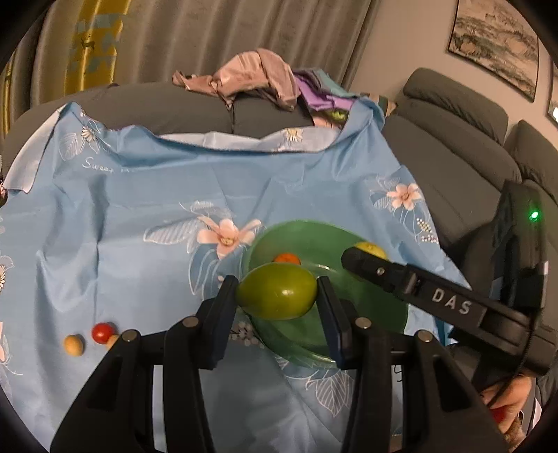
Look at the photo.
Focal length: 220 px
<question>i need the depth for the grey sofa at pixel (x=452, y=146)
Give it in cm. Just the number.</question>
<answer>60.3</answer>
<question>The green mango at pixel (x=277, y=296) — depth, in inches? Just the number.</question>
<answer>3.9</answer>
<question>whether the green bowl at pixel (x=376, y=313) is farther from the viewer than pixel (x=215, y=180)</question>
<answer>no</answer>
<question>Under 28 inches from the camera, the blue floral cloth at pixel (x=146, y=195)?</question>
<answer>yes</answer>
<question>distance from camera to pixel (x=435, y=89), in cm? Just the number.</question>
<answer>61.5</answer>
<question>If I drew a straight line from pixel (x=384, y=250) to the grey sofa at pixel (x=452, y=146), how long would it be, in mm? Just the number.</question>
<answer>617</answer>
